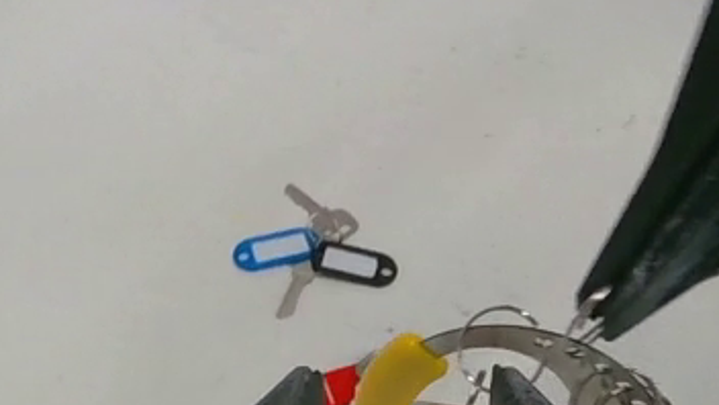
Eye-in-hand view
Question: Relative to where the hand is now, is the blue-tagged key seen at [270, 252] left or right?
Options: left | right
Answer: left

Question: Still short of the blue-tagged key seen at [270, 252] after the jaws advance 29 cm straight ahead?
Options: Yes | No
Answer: No

